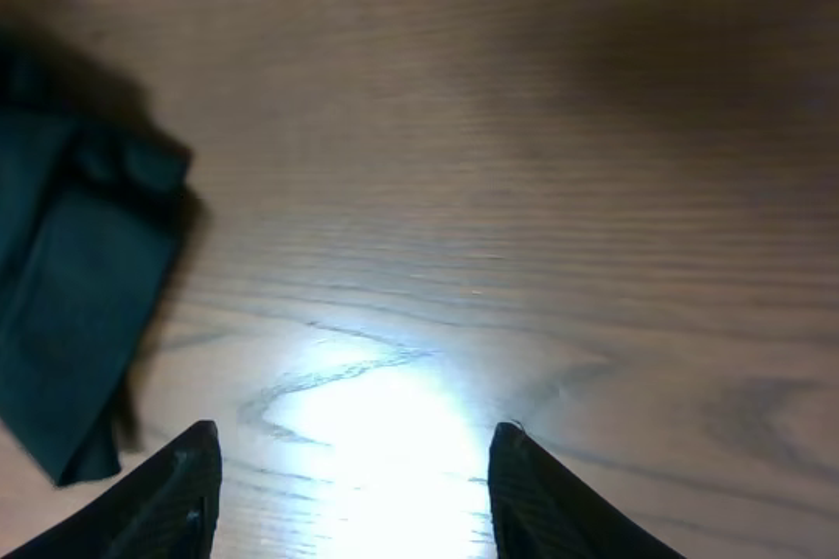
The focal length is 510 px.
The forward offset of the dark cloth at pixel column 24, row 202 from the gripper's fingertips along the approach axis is 6.5 inches.
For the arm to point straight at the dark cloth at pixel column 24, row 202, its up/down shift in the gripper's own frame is 0.1 inches up.
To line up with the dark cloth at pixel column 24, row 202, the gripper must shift left.
